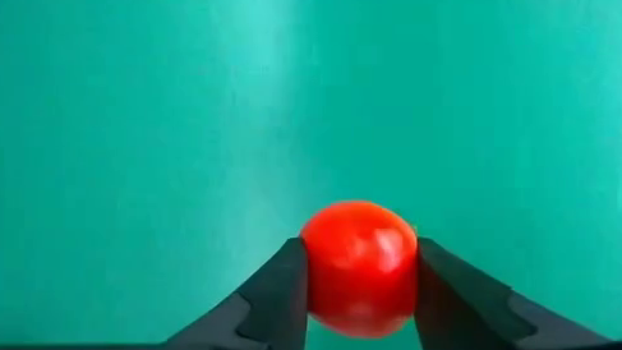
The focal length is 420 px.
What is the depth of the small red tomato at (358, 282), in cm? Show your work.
True size ≈ 3.3 cm
Edges: (358, 201), (358, 336)
Size in pixels = 336 - 201 = 135 px
Depth = focal length · true size / size in pixels = 420 · 3.3 / 135 = 10.3 cm
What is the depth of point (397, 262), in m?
0.095
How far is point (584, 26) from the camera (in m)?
0.199
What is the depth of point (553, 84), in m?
0.188
